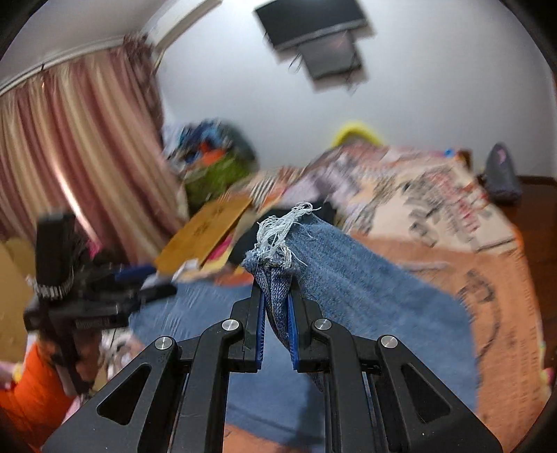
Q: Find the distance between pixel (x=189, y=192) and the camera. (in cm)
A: 186.3
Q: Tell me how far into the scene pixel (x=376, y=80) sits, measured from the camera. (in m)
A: 1.075
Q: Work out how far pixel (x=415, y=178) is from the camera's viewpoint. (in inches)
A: 19.8
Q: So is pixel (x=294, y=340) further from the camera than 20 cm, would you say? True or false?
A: False.
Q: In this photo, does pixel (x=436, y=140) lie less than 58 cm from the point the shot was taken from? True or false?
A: False.
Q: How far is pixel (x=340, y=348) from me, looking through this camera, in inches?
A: 2.5
